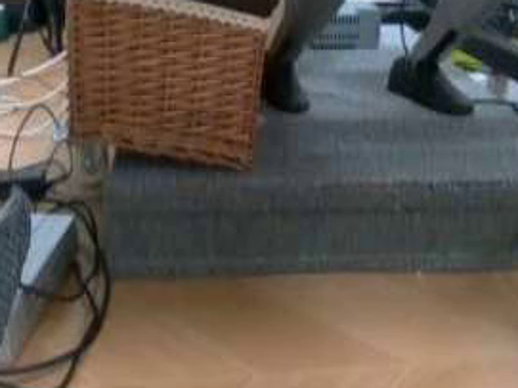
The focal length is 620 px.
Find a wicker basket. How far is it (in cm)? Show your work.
Position in the image: (163, 69)
Endpoints: (69, 62), (258, 91)
Size in pixels = √((258 − 69)² + (91 − 62)²) = 191 px
Actual size ≈ 28.4 cm
Depth = focal length × actual size / size in pixels = 620 × 28.4 / 191 = 92.2 cm
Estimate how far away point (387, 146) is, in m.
1.051
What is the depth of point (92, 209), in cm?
112.1
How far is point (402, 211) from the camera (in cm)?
93.7
